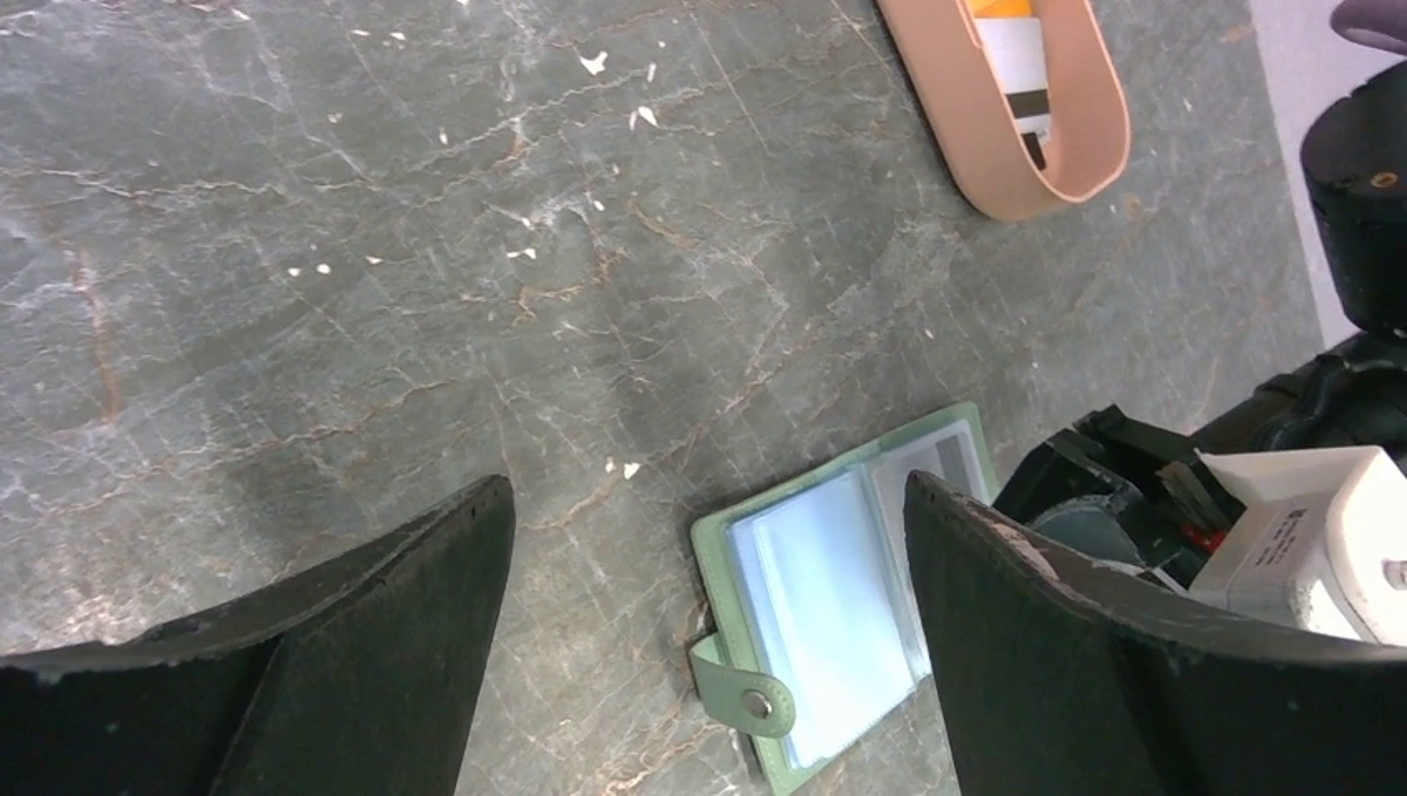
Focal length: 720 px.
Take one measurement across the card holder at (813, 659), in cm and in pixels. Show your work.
Physical size ≈ 9.7 cm
Edge pixels: (802, 476), (903, 696)
Apparent size = √((903 − 802)² + (696 − 476)²) = 242 px
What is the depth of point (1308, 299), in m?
0.574
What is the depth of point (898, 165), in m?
0.331
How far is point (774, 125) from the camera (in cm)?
29.3
